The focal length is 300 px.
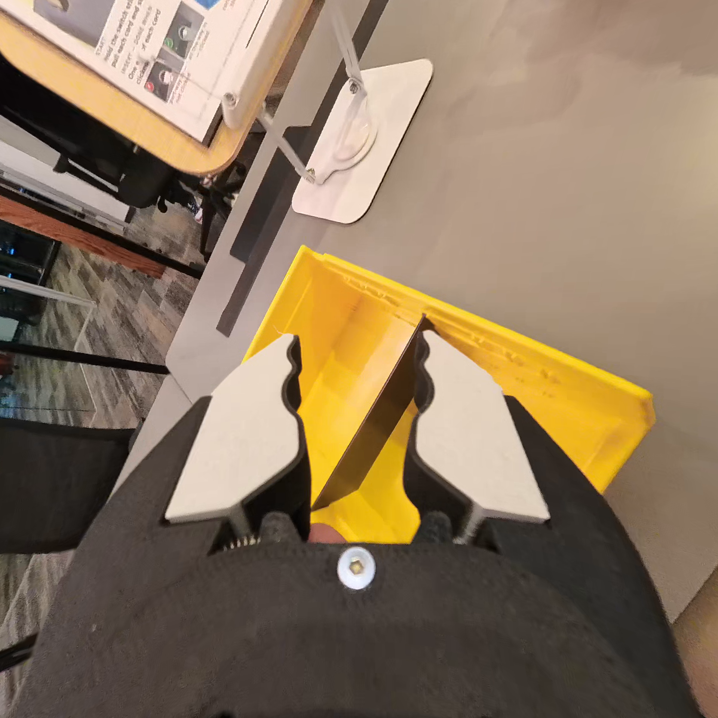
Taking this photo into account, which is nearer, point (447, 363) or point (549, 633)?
point (549, 633)

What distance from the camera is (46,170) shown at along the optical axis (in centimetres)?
268.9

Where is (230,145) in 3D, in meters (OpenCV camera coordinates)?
(-0.129, -0.215, 0.303)

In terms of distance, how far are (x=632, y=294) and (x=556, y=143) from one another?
162mm

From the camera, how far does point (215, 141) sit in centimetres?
30.0

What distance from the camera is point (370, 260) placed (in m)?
0.380

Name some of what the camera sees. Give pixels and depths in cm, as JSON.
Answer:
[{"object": "sign board", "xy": [174, 50], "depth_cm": 27.9}, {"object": "wooden table", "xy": [116, 109], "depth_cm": 28.8}, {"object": "grey table", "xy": [544, 155], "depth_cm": 28.4}, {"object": "black divider", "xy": [373, 419], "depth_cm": 26.5}]

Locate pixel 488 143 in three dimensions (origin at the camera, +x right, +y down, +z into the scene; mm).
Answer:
(137, -228, 319)

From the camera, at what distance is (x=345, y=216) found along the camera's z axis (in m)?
0.414

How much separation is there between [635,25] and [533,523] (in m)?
0.432

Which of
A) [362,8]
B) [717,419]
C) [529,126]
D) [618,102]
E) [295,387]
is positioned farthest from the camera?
[362,8]

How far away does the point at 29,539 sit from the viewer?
0.878 m

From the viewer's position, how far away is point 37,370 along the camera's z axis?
421.4 cm

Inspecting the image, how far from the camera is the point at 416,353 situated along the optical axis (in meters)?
0.126

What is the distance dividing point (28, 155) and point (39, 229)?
129.4cm

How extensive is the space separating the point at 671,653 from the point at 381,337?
307mm

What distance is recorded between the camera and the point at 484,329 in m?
0.184

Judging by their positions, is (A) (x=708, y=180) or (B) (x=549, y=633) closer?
(B) (x=549, y=633)
